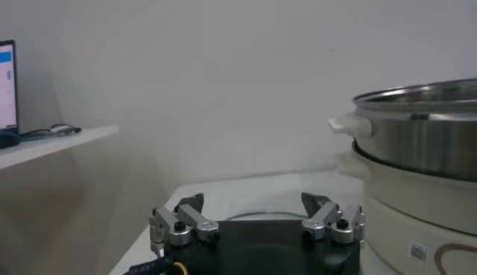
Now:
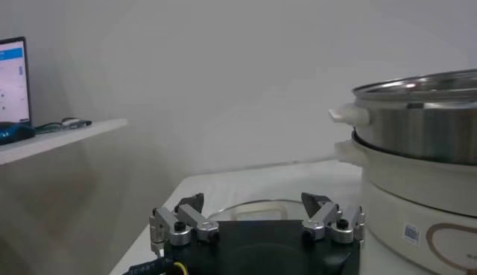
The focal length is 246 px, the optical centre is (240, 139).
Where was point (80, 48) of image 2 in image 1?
[72, 53]
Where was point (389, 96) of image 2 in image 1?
[392, 105]
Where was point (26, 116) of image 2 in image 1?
[13, 123]
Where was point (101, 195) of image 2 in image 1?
[92, 204]
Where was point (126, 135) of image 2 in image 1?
[119, 142]
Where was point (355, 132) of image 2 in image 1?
[355, 143]
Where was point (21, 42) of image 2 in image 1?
[10, 46]
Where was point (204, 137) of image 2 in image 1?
[199, 145]
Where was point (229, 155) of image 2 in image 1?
[225, 163]
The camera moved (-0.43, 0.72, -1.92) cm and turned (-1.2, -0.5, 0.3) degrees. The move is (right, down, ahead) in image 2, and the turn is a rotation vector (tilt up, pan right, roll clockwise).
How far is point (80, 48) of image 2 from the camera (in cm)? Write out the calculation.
Same point in image 1: (72, 53)
Lens distortion: small
Without the rotation = (72, 53) rotated by (1.2, 0.5, -0.3) degrees = (73, 49)
Shift in x = 73 - 80 = -7 px, too small to triangulate
Depth ~ 70.8 cm
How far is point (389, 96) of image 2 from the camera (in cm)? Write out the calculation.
Same point in image 1: (392, 105)
Lens distortion: small
Without the rotation = (392, 105) rotated by (1.2, 0.5, -0.3) degrees = (395, 99)
Shift in x = 395 - 389 = 6 px, too small to triangulate
Depth ~ 27.5 cm
